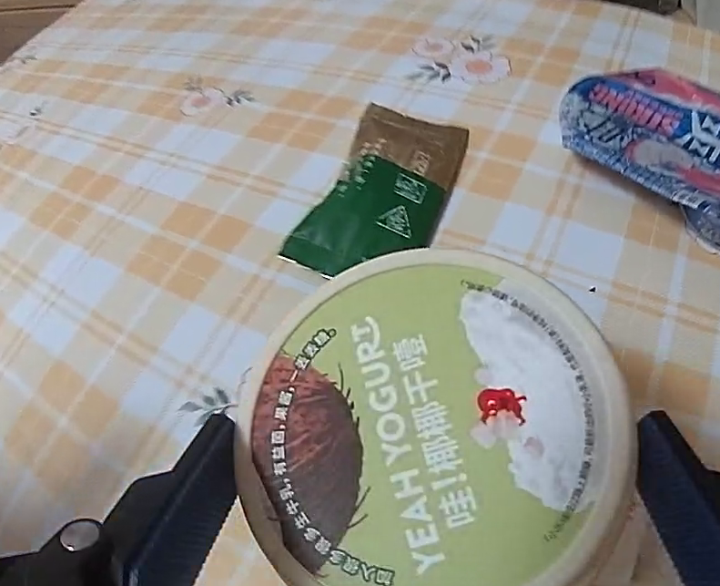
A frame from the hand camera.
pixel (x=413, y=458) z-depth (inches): 4.0
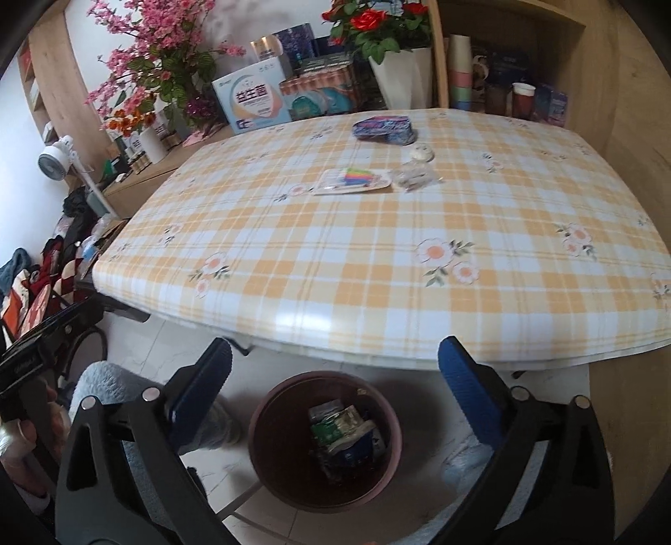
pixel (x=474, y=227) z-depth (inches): 10.3
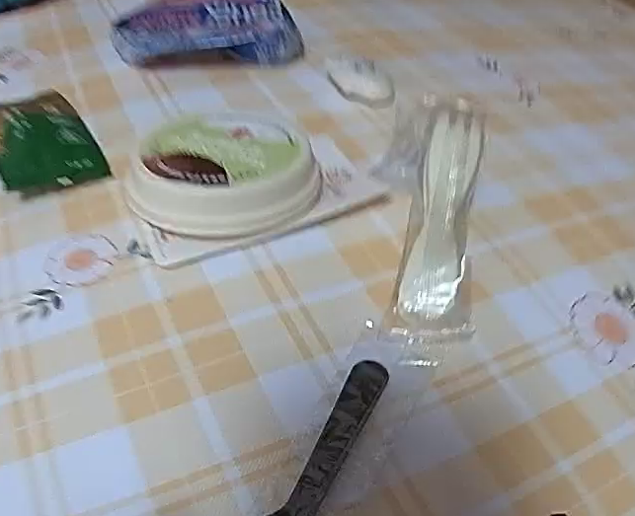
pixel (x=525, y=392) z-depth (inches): 8.5
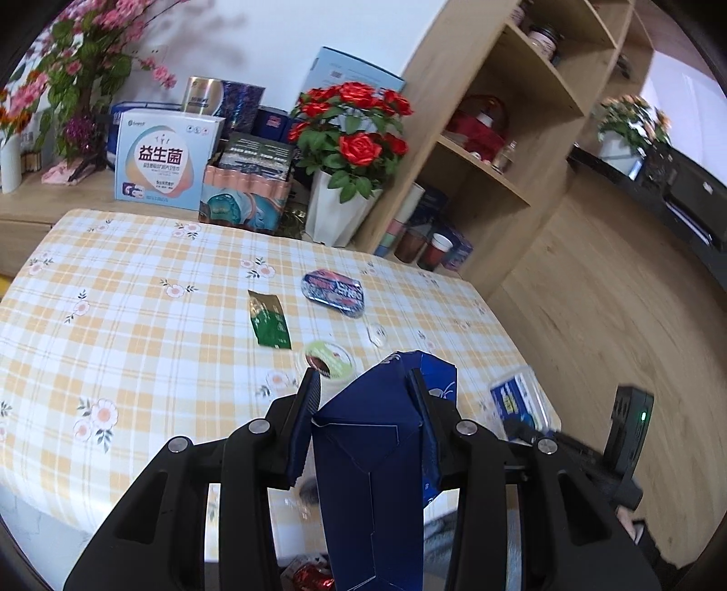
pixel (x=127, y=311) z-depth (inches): 11.8
